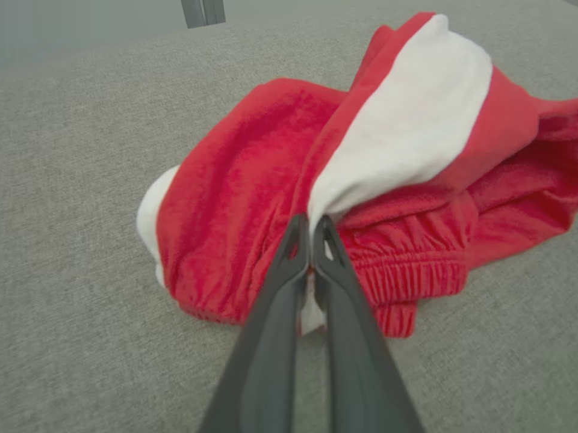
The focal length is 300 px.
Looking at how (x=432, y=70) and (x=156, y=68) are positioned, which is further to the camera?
(x=156, y=68)

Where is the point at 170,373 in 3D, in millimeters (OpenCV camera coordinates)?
(-46, 62, 117)

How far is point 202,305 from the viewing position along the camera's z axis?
11.3cm

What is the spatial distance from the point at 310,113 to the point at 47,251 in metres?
0.142

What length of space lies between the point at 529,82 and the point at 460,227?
8.80 inches

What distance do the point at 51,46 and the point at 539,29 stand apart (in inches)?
27.66

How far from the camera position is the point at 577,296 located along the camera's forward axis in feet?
0.455

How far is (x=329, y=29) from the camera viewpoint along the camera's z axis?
27.9 centimetres

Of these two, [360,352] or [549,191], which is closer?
[360,352]

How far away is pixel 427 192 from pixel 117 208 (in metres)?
0.149

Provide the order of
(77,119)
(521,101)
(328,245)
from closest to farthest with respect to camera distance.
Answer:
(328,245) → (521,101) → (77,119)

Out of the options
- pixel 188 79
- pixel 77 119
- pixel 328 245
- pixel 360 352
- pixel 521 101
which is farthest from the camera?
pixel 188 79

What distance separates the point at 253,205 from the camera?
0.119 metres

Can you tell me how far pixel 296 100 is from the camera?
134 millimetres

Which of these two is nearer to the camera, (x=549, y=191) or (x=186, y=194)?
(x=186, y=194)

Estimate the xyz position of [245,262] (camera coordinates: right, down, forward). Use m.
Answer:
(-0.017, 0.018, 0.115)

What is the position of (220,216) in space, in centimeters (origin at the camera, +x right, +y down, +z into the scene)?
(-2.7, 0.0, 11.8)

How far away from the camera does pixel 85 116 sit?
0.197m

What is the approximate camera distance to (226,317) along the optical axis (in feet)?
0.376

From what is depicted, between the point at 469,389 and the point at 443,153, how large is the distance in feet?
0.324

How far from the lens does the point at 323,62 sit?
9.37 inches

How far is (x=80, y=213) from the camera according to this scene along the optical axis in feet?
0.505

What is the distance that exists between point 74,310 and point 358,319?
0.125 m
